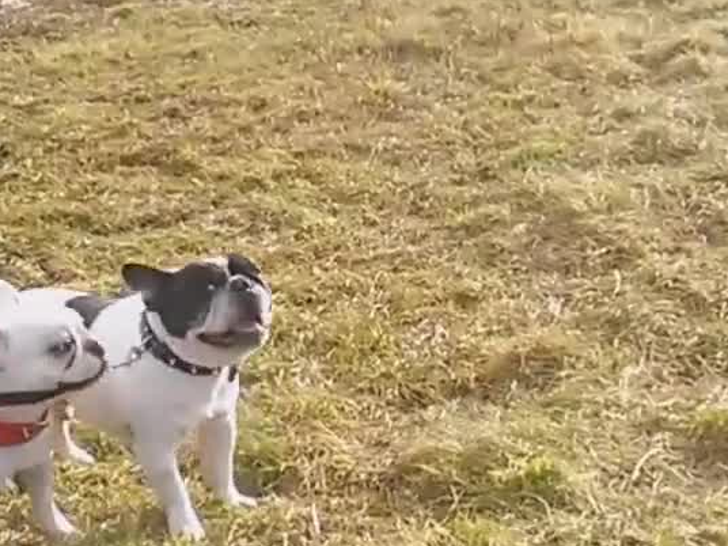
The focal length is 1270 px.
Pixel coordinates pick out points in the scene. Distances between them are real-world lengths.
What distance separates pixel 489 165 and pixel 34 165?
2181 mm

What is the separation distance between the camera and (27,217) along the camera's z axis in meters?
5.47

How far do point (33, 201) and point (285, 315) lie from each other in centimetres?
177

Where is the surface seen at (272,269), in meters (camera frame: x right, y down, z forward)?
(-0.35, -0.01, 4.92)

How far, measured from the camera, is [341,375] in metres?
4.04

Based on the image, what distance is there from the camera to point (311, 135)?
6.50 metres

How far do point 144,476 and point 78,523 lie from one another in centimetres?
20

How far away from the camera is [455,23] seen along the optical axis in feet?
27.9

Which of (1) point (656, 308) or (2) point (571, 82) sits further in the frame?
(2) point (571, 82)

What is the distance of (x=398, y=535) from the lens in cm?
311

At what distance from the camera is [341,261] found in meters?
4.99

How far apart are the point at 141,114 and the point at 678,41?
3.20 meters

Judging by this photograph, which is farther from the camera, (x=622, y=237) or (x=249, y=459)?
(x=622, y=237)

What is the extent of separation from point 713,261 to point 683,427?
1340 mm

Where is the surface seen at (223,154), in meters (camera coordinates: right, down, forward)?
(-0.69, -0.58, 6.29)

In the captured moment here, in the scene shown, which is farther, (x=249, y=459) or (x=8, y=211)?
(x=8, y=211)

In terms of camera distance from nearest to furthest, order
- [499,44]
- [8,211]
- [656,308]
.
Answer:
[656,308], [8,211], [499,44]

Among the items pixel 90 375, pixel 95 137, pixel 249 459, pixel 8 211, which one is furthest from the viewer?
pixel 95 137

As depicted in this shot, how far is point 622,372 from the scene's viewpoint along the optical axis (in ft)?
12.9

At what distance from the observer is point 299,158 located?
243 inches

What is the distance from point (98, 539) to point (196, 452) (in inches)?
15.4

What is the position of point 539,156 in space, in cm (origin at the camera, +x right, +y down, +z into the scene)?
(83, -54, 597)

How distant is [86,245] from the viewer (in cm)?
522
